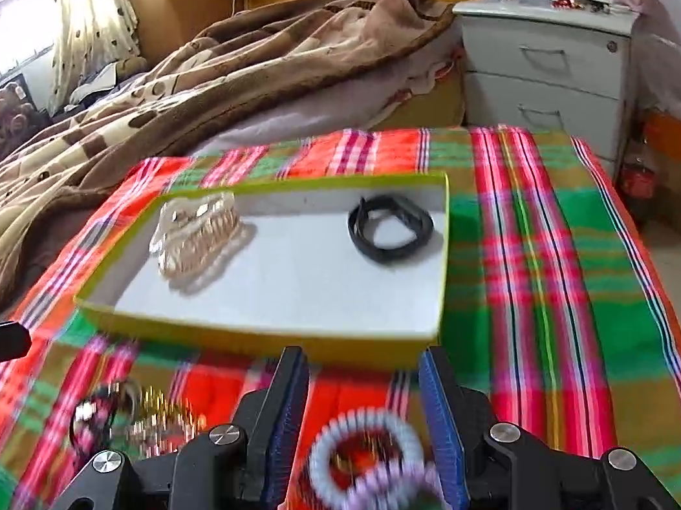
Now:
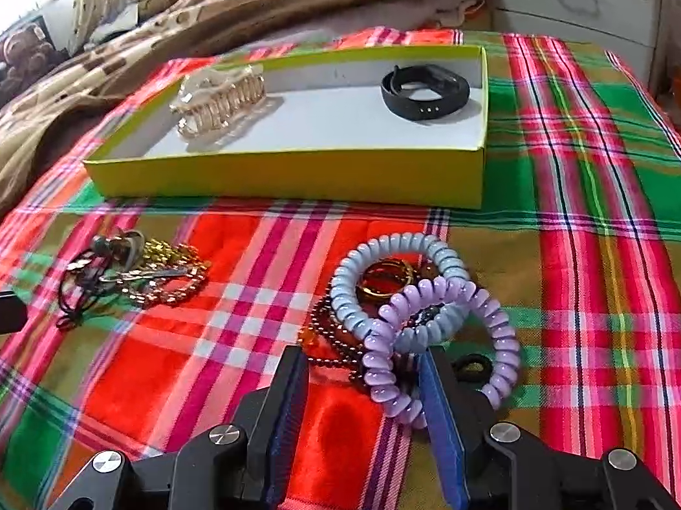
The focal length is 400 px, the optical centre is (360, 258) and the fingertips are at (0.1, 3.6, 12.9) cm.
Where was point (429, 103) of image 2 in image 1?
[392, 250]
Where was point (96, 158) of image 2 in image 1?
[83, 296]
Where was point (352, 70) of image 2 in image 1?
[320, 198]
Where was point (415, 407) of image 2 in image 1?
out of view
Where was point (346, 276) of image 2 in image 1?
[320, 453]
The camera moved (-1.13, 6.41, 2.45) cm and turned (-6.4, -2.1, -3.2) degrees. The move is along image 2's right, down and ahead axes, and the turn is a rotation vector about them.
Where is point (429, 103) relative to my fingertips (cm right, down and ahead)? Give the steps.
Same point in image 1: (392, 250)
Lens distortion: too large to triangulate
Depth by eye ≈ 23.8 cm
Right of the camera ≈ 4.3 cm
Down from the camera ≈ -9.9 cm
Offset = (right, down, depth) − fingertips = (4.3, -9.9, 23.8) − (0.1, 3.6, 12.9) = (4.2, -13.5, 10.9) cm
Would closing now pinch that exact spot? no
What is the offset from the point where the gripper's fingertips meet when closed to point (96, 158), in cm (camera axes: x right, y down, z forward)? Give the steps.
Same point in image 1: (83, 296)
Lens distortion: too large to triangulate
Depth by eye ≈ 25.4 cm
Right of the camera ≈ -20.6 cm
Down from the camera ≈ -7.8 cm
Offset = (right, down, depth) − fingertips = (-20.6, -7.8, 25.4) − (0.1, 3.6, 12.9) = (-20.7, -11.4, 12.5) cm
Would closing now pinch that exact spot? no
